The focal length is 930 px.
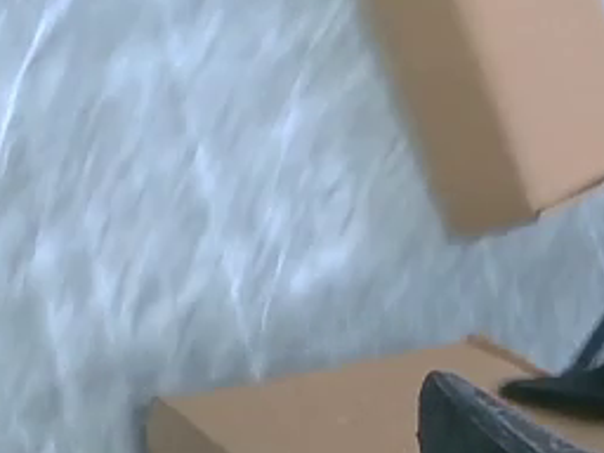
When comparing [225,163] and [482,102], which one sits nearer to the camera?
[225,163]

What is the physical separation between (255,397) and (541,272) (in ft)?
1.046

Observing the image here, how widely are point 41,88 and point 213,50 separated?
4.38 inches

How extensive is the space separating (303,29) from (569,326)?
28.6 centimetres

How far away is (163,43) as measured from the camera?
18.52 inches

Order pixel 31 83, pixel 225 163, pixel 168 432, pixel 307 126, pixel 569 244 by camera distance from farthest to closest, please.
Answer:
pixel 569 244 > pixel 307 126 > pixel 225 163 > pixel 31 83 > pixel 168 432

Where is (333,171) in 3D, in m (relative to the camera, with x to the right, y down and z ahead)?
(0.017, -0.031, 0.535)

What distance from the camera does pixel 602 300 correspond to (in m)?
0.704

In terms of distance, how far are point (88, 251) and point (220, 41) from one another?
0.497 ft

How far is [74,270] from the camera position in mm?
400

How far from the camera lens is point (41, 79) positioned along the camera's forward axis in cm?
41.4

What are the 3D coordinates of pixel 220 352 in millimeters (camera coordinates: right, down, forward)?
(-40, 61, 446)

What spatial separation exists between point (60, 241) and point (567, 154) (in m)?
0.333

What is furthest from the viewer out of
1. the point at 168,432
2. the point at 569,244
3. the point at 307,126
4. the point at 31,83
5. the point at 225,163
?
the point at 569,244

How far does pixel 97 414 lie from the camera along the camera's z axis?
39.1 cm

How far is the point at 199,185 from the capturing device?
463mm

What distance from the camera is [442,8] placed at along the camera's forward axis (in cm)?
55.3

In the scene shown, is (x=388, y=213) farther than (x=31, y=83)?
Yes

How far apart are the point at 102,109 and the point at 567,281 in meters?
0.383

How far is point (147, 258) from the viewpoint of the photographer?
429mm

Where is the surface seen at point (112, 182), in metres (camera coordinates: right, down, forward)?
(-0.089, -0.020, 0.426)

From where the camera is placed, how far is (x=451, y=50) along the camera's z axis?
0.557 m

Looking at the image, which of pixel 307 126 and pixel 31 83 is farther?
pixel 307 126
